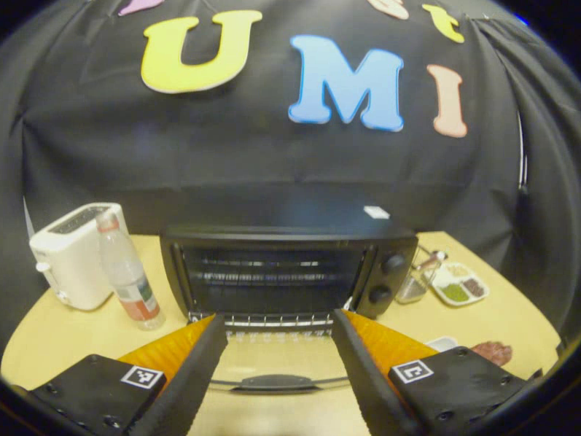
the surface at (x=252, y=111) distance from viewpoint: 52.4 cm
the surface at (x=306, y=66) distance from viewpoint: 48.9 cm
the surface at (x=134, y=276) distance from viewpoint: 26.9 cm
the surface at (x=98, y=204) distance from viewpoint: 41.7 cm
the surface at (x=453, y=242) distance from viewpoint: 68.8 cm
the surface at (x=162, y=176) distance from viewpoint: 55.3 cm
